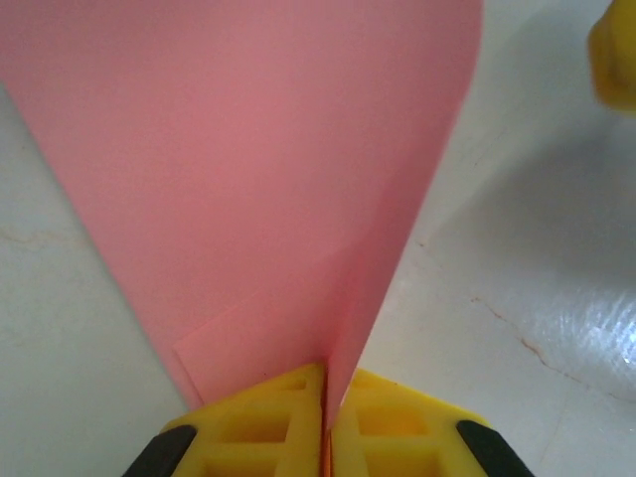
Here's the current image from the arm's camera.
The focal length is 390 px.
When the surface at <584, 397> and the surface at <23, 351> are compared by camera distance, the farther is the surface at <584, 397>.
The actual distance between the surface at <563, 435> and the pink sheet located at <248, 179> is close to 13 centimetres.
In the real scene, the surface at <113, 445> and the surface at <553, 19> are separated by 18 centimetres, point to point.
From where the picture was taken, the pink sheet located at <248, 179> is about 9 centimetres away.
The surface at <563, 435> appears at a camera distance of 13 centimetres.
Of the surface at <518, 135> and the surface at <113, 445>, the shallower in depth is the surface at <113, 445>.
